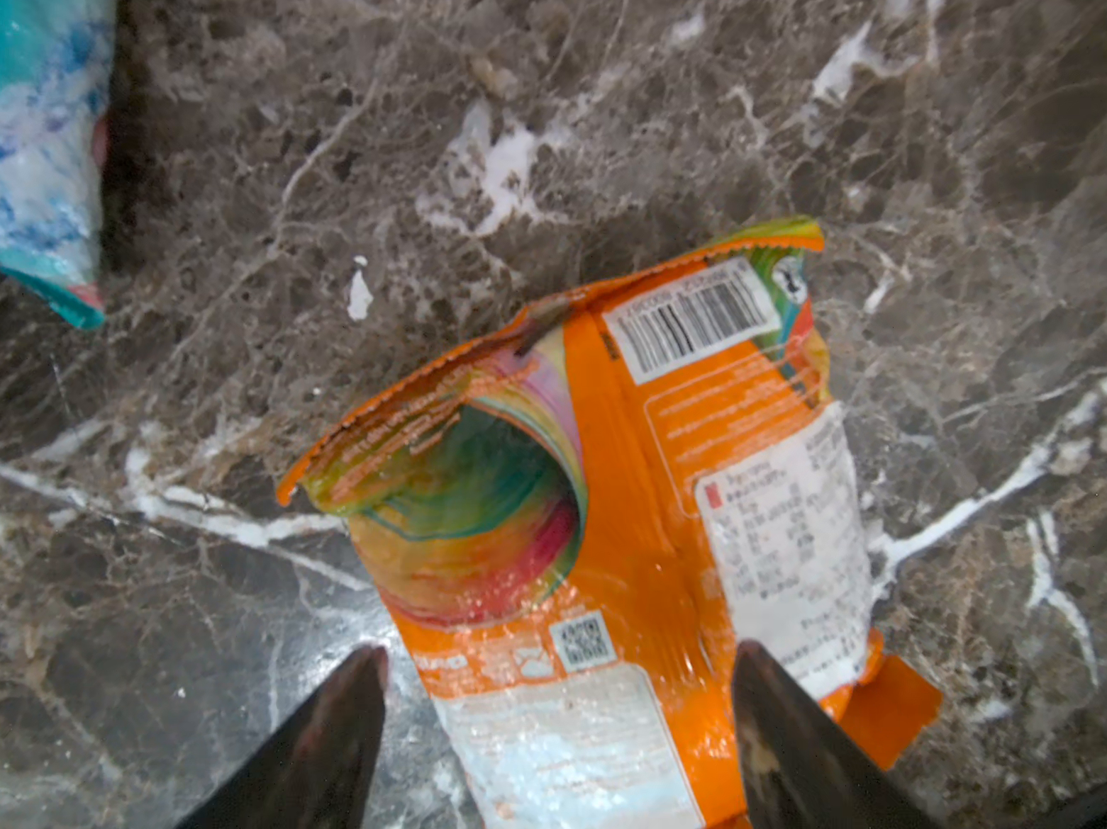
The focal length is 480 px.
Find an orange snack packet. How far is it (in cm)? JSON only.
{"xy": [593, 490], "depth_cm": 9.7}
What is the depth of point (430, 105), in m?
0.115
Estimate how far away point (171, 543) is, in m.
0.128
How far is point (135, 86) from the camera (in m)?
0.108
